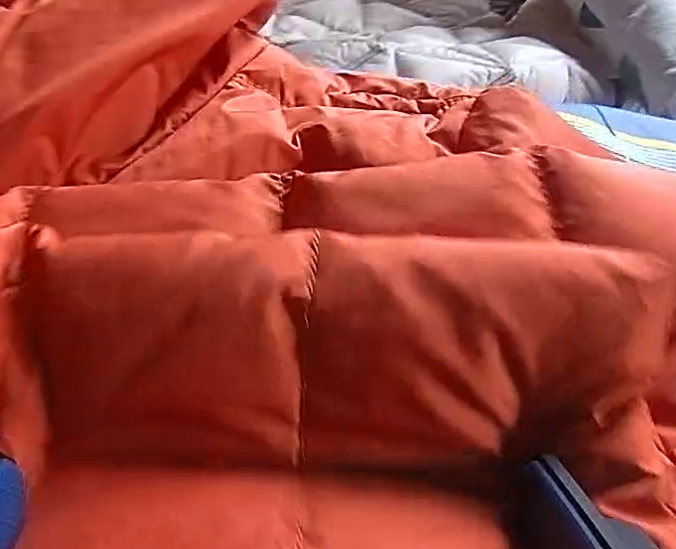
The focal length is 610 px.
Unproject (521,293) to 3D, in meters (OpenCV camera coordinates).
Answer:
(0.034, 0.003, 0.111)

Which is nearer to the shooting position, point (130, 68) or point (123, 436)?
point (123, 436)

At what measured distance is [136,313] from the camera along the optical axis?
0.111 meters

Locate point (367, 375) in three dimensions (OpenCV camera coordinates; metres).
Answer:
(0.006, 0.018, 0.110)

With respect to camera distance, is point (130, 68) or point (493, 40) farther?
point (493, 40)

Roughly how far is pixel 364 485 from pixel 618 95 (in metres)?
0.501

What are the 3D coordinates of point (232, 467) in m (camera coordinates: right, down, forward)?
(-0.020, 0.037, 0.113)

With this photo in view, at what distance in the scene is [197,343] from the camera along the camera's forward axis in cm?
11.0

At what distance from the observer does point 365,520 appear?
0.348ft

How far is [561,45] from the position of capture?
1.777ft

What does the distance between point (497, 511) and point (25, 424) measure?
0.317 feet

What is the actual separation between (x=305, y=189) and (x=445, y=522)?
0.078 m

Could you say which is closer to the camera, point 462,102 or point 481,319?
point 481,319

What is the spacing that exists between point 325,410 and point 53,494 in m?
0.057

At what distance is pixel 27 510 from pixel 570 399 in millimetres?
108

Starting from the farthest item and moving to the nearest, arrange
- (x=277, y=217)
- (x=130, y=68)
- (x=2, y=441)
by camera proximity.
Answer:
(x=130, y=68), (x=277, y=217), (x=2, y=441)

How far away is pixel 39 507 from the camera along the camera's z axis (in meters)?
0.103

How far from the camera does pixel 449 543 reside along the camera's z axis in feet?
0.340

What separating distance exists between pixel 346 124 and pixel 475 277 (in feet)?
0.296

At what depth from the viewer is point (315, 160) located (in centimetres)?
18.0

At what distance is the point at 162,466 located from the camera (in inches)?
4.42

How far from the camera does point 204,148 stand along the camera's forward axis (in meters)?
0.179

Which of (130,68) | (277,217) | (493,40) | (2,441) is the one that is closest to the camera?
(2,441)
